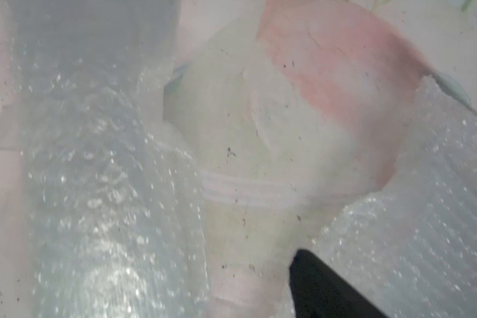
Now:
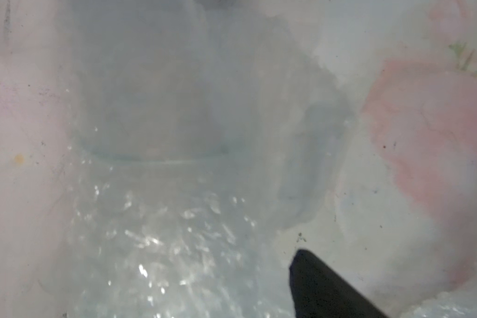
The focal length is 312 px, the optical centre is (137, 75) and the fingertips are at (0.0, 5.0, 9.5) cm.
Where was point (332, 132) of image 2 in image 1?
[236, 57]
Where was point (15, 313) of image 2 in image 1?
out of view
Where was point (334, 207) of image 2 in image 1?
[253, 122]
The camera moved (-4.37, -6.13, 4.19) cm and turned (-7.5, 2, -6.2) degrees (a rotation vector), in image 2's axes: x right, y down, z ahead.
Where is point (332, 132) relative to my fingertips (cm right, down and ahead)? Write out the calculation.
Same point in image 1: (236, 57)
Lens distortion: small
Without the rotation = (236, 57) rotated by (7.5, -2, 6.2) degrees = (229, 26)
Shift in y = 26 − 132 = -106 px
Pixels from centre = 26 − 75 = -49 px
Depth = (focal length × move down − pixels from centre × move ahead) ÷ shift = (312 × (-6.13) − (-49) × 4.19) ÷ (-106) = (-1912.56 − (-205.31)) ÷ (-106) = -1707.25 ÷ (-106) = 16.1 cm
Right of the camera ≈ 10.1 cm
Down from the camera ≈ 2.7 cm
From the fingertips = (right, down, depth) − fingertips = (10.1, 2.7, 16.1) − (0.0, 5.0, 9.5) = (10.1, -2.3, 6.6) cm
Would closing now pinch that exact spot? no
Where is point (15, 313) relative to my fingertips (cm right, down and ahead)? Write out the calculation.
Same point in image 1: out of view, so can't triangulate
Depth by eye ≈ 17.2 cm
Right of the camera ≈ -6.7 cm
Down from the camera ≈ 12.2 cm
From the fingertips = (right, down, depth) − fingertips = (-6.7, 12.2, 17.2) − (0.0, 5.0, 9.5) = (-6.7, 7.2, 7.7) cm
Would closing now pinch that exact spot? no
